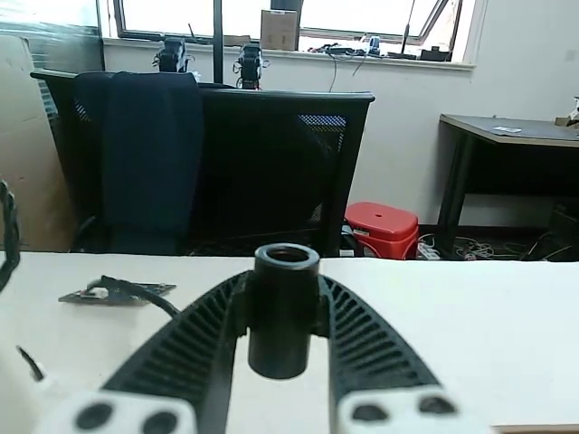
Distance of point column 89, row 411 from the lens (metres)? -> around 0.07 m
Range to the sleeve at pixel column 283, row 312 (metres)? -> around 0.13 m
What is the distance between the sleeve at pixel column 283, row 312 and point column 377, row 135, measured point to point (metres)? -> around 2.53 m
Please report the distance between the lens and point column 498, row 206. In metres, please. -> around 2.52 m
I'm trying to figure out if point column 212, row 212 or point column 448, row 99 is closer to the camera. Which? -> point column 212, row 212
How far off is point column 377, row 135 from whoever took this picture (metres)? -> around 2.54 m
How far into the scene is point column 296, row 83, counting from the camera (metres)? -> around 2.59 m
